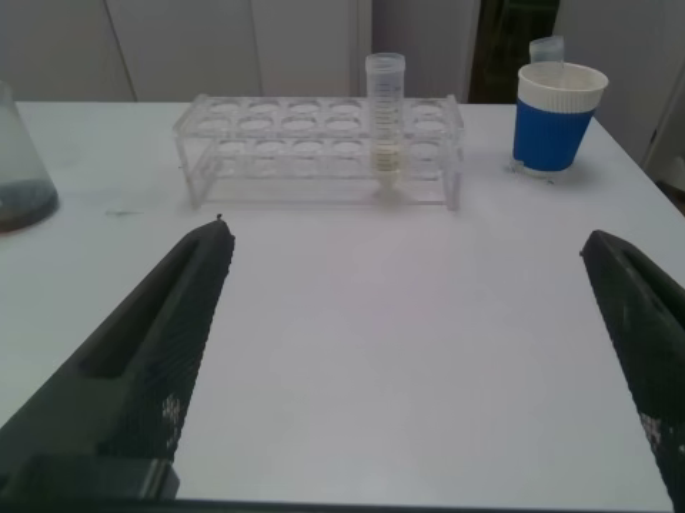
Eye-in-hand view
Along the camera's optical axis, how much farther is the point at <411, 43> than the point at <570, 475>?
~98.2cm
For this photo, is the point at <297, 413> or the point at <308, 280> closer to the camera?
The point at <297, 413>
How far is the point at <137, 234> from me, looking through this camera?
~39.7cm
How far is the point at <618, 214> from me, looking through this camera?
~39.4cm
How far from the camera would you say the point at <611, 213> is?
~39.4cm
